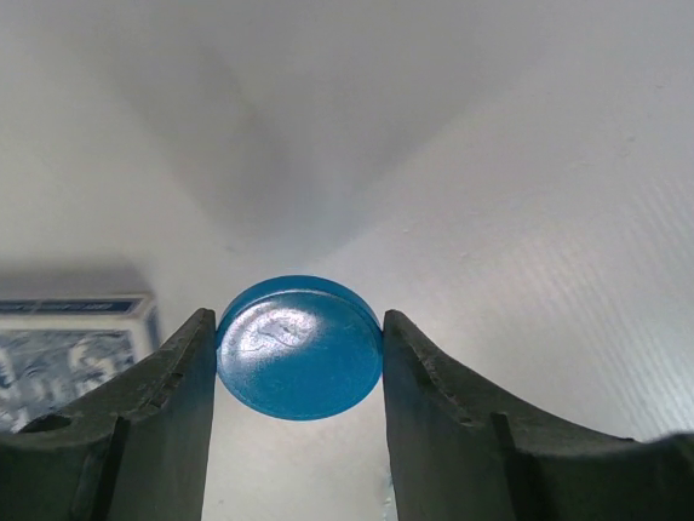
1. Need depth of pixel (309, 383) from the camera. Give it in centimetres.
~15.3 centimeters
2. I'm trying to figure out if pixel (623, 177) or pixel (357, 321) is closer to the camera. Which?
Pixel (357, 321)
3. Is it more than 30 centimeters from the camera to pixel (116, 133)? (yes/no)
No
